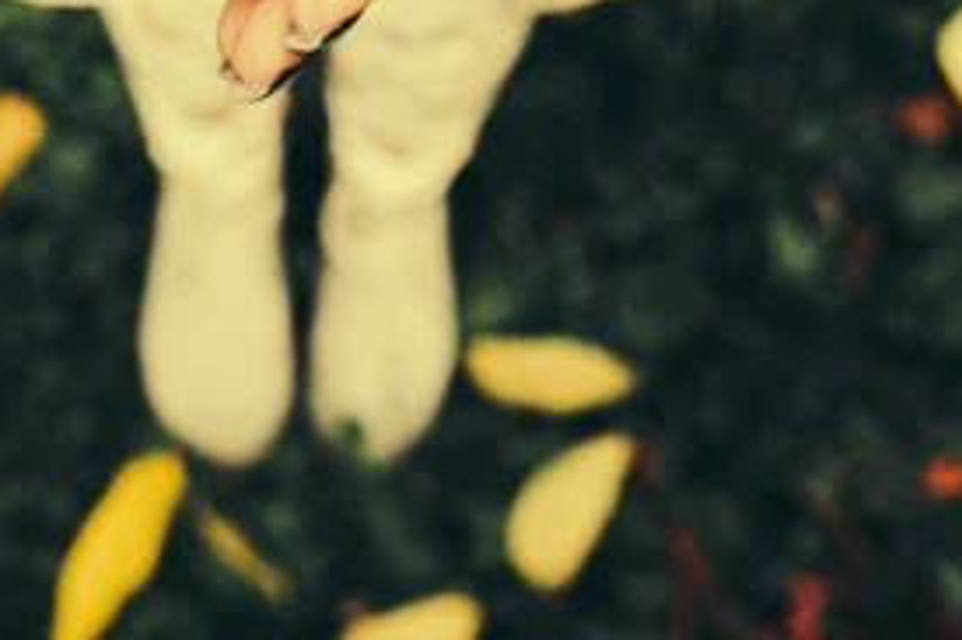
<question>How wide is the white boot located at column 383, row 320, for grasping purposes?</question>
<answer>8.1 cm</answer>
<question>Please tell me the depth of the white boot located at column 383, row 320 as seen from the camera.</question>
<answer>162.2 cm</answer>
